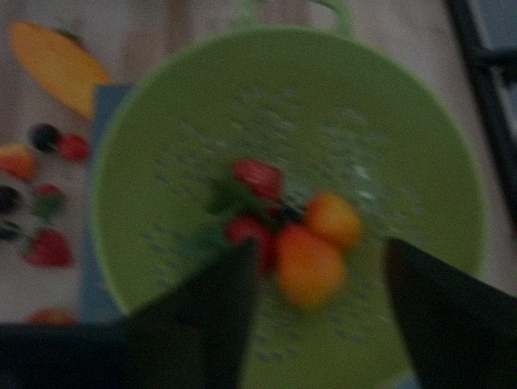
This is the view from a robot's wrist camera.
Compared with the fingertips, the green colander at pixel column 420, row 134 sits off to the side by 54 mm to the right.
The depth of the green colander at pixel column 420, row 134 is 175 mm.
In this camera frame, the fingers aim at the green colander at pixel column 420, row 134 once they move up.
